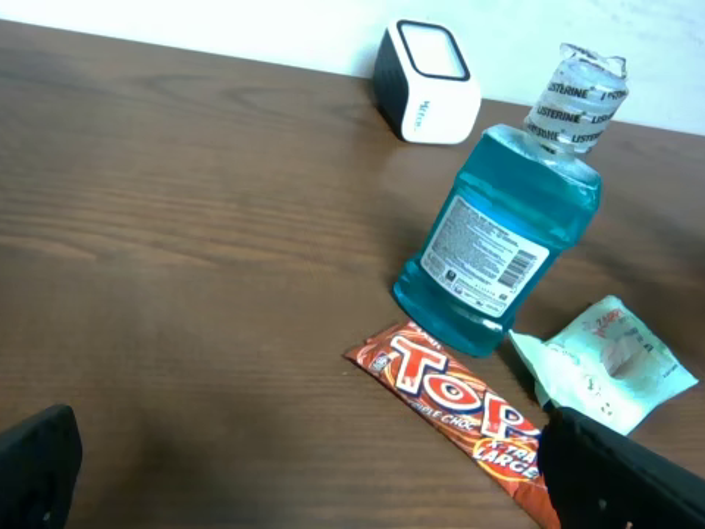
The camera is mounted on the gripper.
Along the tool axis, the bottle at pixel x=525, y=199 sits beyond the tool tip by 6.2 in.
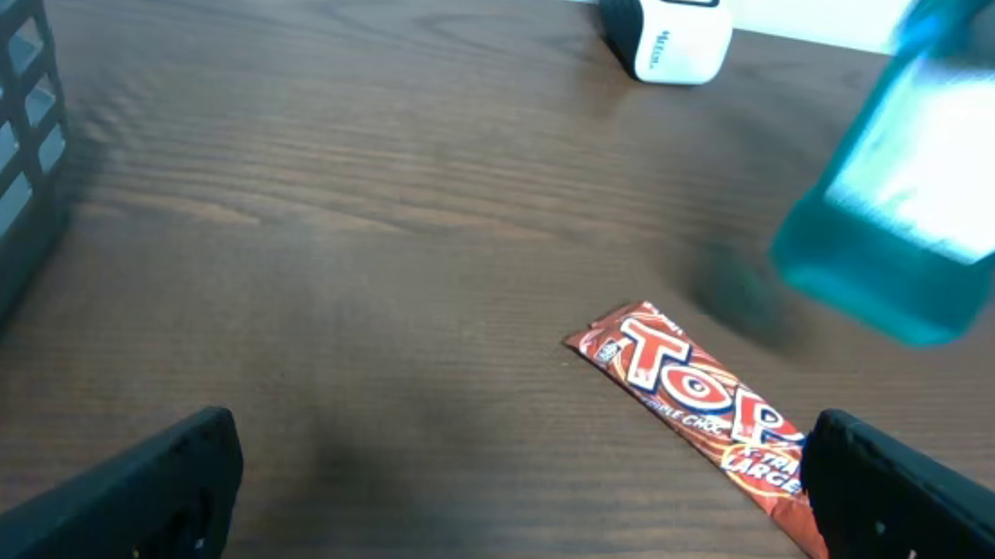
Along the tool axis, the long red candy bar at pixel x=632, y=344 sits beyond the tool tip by 6.3 in.
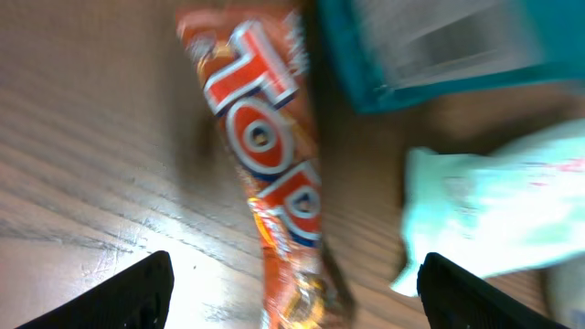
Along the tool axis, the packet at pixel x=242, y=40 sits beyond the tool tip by 2.1 in.
